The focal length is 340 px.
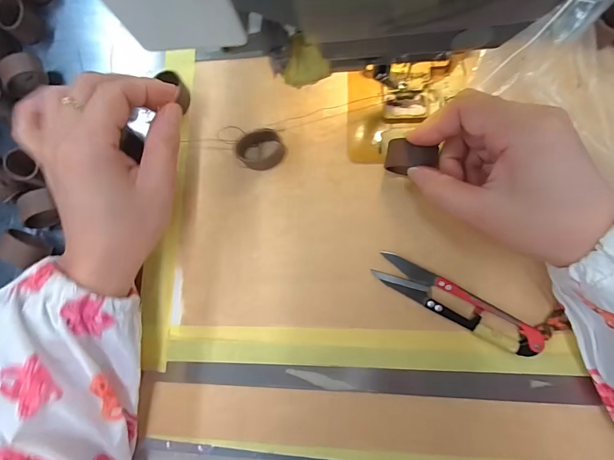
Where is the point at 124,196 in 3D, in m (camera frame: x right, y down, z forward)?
(-0.098, -0.018, 0.182)

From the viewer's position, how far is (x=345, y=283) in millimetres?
227

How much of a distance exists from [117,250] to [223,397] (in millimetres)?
118

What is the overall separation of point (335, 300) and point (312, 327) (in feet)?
0.079

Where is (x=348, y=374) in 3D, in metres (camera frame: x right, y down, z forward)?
(0.027, 0.094, 0.220)

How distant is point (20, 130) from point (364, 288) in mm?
227

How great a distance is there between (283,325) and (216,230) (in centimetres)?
8.2

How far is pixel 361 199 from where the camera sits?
23.0cm

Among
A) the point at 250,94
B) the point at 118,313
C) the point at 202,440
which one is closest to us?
the point at 118,313

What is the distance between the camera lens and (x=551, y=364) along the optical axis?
20.5 centimetres

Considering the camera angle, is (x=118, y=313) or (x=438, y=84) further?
(x=438, y=84)

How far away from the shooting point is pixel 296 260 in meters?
0.233

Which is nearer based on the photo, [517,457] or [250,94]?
[517,457]

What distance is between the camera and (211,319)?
0.234m

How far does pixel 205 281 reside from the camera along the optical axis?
0.238 metres

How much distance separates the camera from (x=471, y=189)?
0.591ft

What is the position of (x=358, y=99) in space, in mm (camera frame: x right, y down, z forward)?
(37, -94, 242)

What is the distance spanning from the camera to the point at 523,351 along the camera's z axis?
201 mm

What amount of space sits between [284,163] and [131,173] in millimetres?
99

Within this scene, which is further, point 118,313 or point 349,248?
point 349,248

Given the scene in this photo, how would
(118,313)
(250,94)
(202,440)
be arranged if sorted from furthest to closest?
(250,94)
(202,440)
(118,313)

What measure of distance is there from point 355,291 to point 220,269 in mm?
95

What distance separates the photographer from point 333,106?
0.245 meters
